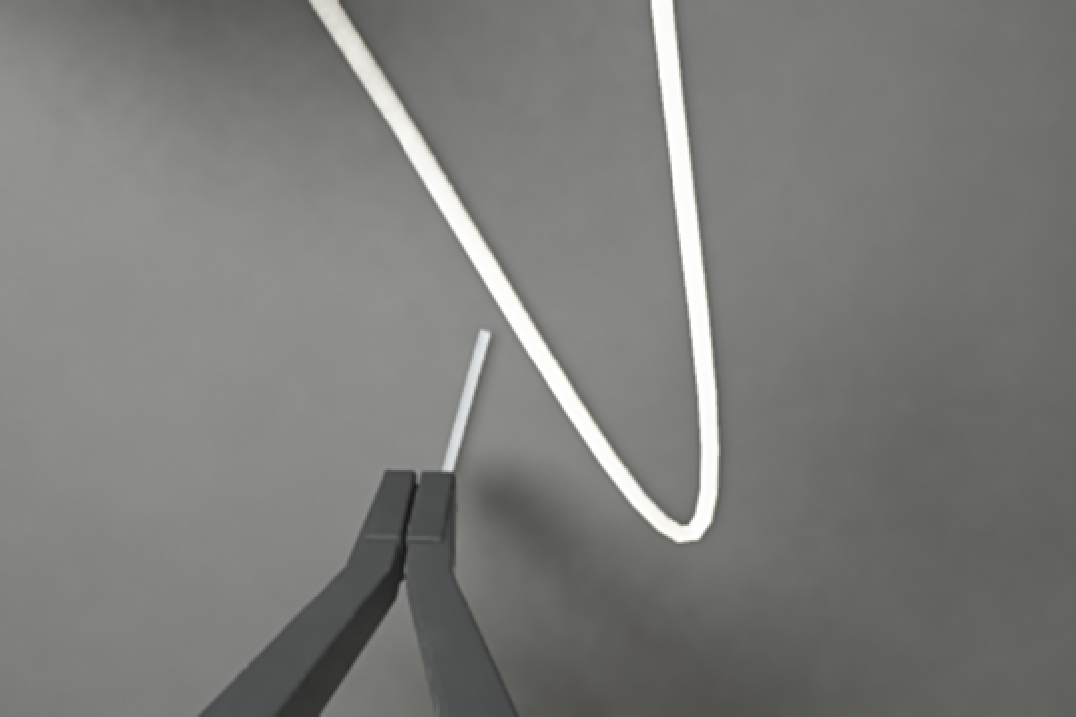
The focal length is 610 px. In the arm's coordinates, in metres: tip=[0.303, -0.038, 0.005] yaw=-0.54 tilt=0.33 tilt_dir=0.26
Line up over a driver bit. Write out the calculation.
Driver bit: at (467, 399)
Where the gripper would land: (413, 437)
Error right in the image ≈ 0.014 m
Error up in the image ≈ 0.011 m
Image right, in the arm's axes = (cos(yaw), sin(yaw)) = (cos(-0.54), sin(-0.54)) = (0.858, -0.514)
Image up, in the arm's axes = (-sin(yaw), cos(yaw)) = (0.514, 0.858)
Move = error right × image right + error up × image up = 0.014 × (0.858, -0.514) + 0.011 × (0.514, 0.858) = (0.018, 0.002) m
Goal = tip + move = (0.303, -0.038) + (0.018, 0.002) = (0.321, -0.036) m
Length of the move = √(0.018² + 0.002²) = 0.018 m
Lined up before moving (within 0.02 m)? 0.018 < 0.02, so yes
